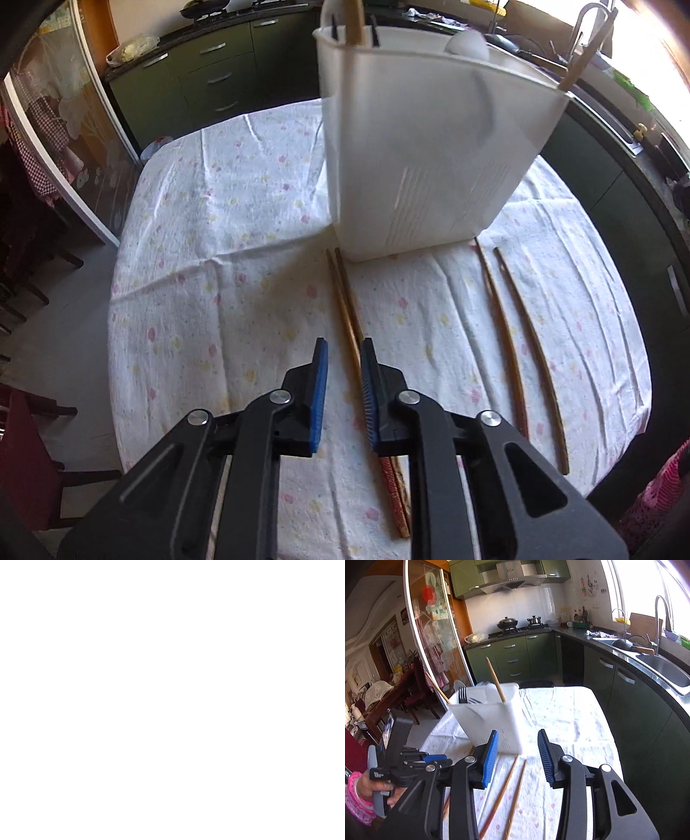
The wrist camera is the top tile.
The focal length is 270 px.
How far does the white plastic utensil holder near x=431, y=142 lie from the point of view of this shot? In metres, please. 0.108 metres.
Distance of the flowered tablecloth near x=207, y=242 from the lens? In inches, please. 8.5 inches.
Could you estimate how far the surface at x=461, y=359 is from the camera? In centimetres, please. 17.4 centimetres.
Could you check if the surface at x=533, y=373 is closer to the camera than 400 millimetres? Yes.
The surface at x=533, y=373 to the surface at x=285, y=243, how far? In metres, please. 0.234 metres.
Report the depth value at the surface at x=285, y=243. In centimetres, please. 21.4 centimetres.
